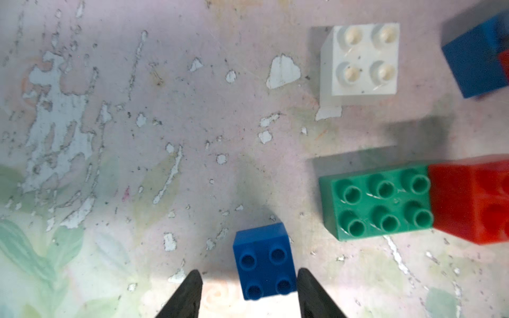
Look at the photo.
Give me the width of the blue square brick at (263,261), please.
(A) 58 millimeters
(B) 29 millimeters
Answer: B
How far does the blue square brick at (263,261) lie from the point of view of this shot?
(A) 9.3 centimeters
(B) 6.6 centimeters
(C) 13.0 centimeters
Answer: A
